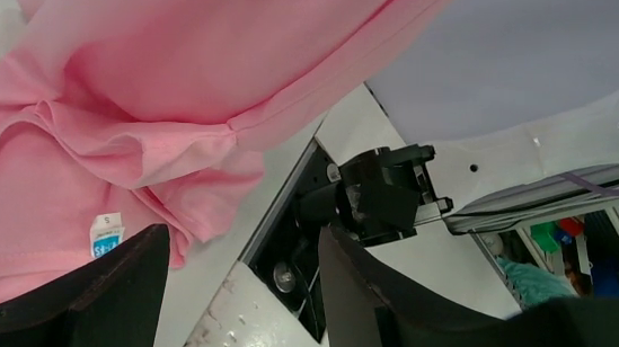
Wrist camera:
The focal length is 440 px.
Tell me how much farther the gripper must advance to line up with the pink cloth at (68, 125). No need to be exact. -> 12 cm more.
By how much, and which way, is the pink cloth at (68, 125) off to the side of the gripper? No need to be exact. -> Probably 11 cm left.
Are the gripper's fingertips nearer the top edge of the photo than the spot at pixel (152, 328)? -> Yes.
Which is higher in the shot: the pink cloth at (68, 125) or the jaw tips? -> The pink cloth at (68, 125) is higher in the shot.
